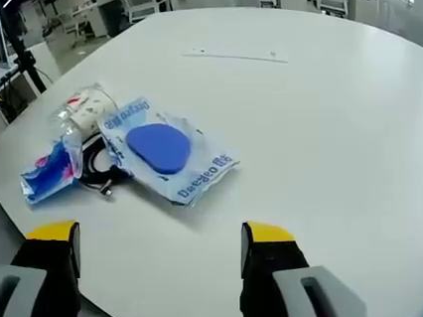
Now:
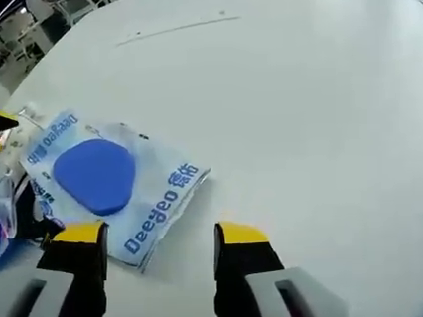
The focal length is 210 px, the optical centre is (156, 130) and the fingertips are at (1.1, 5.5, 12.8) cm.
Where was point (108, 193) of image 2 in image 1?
[168, 160]
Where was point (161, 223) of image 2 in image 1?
[205, 182]
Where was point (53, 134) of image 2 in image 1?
[129, 112]
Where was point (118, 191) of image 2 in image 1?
[176, 160]
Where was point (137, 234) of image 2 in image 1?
[188, 187]
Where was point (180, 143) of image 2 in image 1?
[221, 142]
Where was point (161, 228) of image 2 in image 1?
[205, 185]
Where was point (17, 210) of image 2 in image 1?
[83, 158]
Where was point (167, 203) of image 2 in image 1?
[210, 173]
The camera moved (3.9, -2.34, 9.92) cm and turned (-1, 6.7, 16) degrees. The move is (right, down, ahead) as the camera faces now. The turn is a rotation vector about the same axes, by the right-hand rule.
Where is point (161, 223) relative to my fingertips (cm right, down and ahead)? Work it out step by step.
Match in image 1: (205, 182)
Lens distortion: too large to triangulate
Estimated depth: about 13.7 cm
Right of the camera: about 0.4 cm
Down from the camera: about 6.6 cm
Offset = (right, down, depth) - fingertips = (0.4, 6.6, 13.7) - (1.1, 5.5, 12.8) = (-0.7, 1.1, 0.9) cm
Would closing now pinch that exact spot? maybe
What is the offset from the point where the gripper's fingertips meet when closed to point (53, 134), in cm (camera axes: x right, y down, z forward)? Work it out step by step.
Match in image 1: (129, 112)
Lens distortion: too large to triangulate
Estimated depth: about 25.3 cm
Right of the camera: about -13.6 cm
Down from the camera: about 0.6 cm
Offset = (right, down, depth) - fingertips = (-13.6, 0.6, 25.3) - (1.1, 5.5, 12.8) = (-14.7, -4.9, 12.5) cm
Would closing now pinch that exact spot? no
